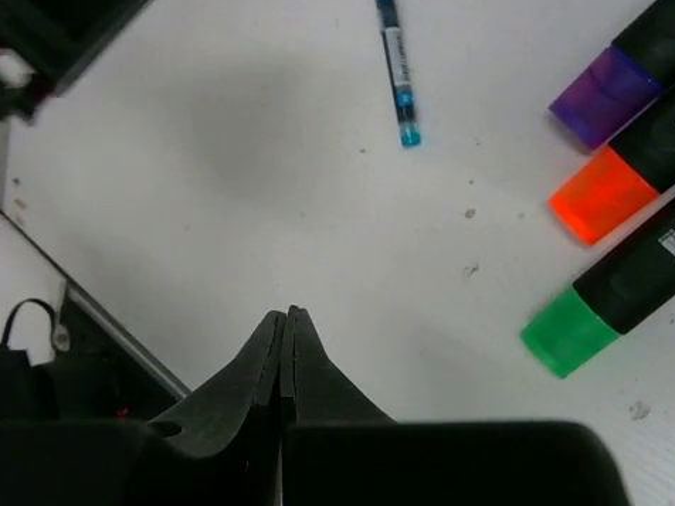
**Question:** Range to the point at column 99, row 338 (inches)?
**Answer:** 19.3 inches

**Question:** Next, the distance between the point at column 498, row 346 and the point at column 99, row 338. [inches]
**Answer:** 14.4 inches

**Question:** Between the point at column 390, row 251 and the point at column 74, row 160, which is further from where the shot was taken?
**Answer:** the point at column 74, row 160

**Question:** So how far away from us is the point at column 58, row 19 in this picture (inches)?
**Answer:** 5.9 inches

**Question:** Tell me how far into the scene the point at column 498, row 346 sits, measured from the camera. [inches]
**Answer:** 10.5 inches

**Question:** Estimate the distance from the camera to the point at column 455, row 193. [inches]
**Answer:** 10.8 inches

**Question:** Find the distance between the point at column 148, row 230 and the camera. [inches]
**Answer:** 17.3 inches

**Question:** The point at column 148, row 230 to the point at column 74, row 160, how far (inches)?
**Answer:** 5.3 inches

